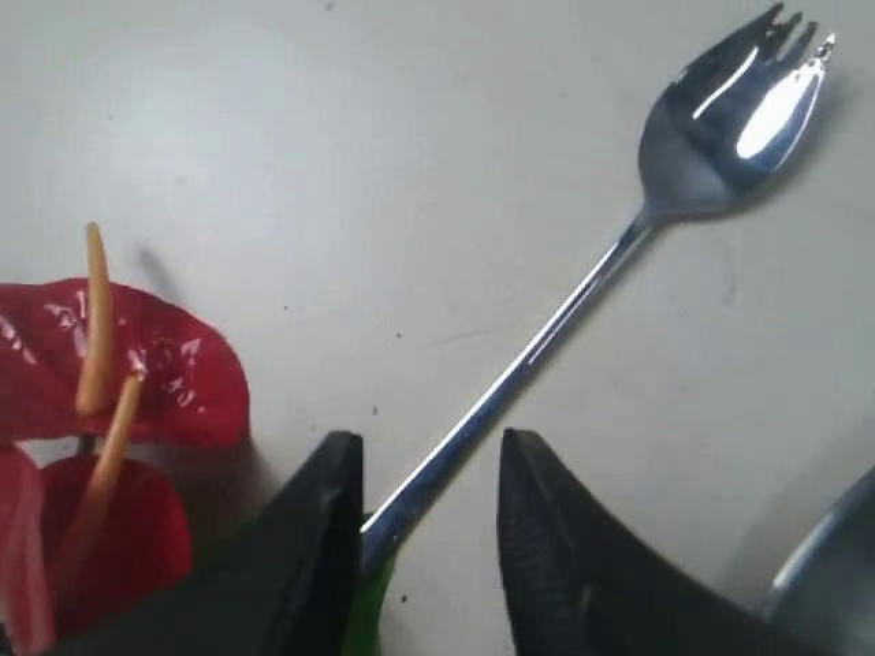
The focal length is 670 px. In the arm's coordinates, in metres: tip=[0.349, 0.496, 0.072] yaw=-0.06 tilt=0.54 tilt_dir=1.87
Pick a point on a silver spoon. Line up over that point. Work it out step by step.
Silver spoon: pixel (725, 126)
Going straight down, the gripper lands at: (481, 448)
Error right in the image ≈ 0.068 m
Error up in the image ≈ 0.090 m
Image right, in the arm's axes = (cos(yaw), sin(yaw)) = (cos(-0.06), sin(-0.06)) = (0.998, -0.060)
Image up, in the arm's axes = (-sin(yaw), cos(yaw)) = (0.060, 0.998)
Move = error right * image right + error up * image up = 0.068 * (0.998, -0.060) + 0.090 * (0.060, 0.998) = (0.073, 0.086) m
Target = tip + move = (0.349, 0.496) + (0.073, 0.086) = (0.422, 0.582) m
Distance to move = sqrt(0.073^2 + 0.086^2) = 0.113 m
Lined up already (within 0.02 m)? 0.113 >= 0.02, so no
